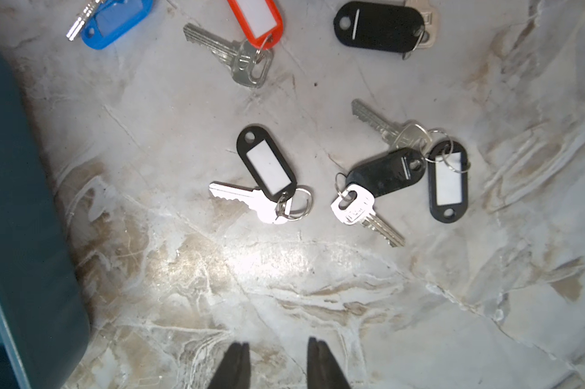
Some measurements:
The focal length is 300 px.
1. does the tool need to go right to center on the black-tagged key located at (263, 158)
no
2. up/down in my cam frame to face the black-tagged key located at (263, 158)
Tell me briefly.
Needs to go up.
